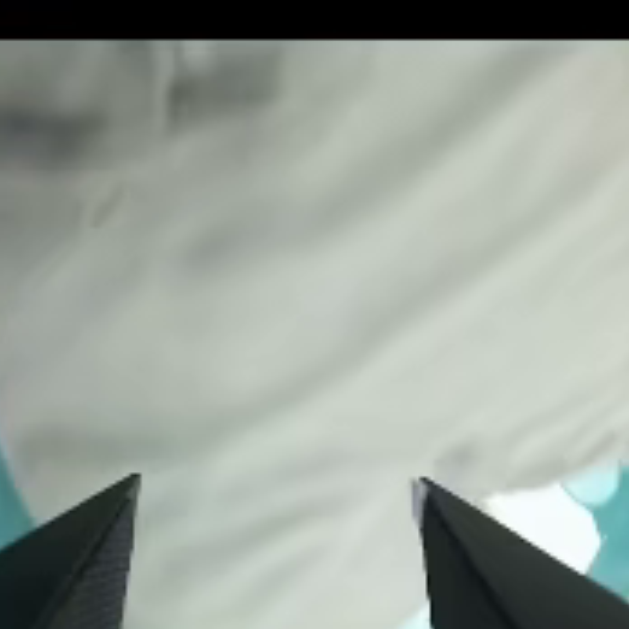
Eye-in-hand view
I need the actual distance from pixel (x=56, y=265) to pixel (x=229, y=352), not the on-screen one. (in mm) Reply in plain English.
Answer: Measured point to point, pixel (x=56, y=265) and pixel (x=229, y=352) are 73 millimetres apart.
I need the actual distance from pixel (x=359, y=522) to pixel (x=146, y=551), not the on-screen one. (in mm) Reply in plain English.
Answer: Measured point to point, pixel (x=359, y=522) and pixel (x=146, y=551) are 109 millimetres apart.
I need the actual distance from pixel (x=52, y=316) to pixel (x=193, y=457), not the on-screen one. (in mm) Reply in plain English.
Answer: Measured point to point, pixel (x=52, y=316) and pixel (x=193, y=457) are 88 millimetres apart.
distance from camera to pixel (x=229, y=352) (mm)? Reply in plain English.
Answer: The distance between the lens and pixel (x=229, y=352) is 293 millimetres.
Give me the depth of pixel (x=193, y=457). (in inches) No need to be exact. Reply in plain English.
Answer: The estimated depth of pixel (x=193, y=457) from the camera is 12 inches.
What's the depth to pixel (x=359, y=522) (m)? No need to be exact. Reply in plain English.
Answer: The depth of pixel (x=359, y=522) is 0.40 metres.
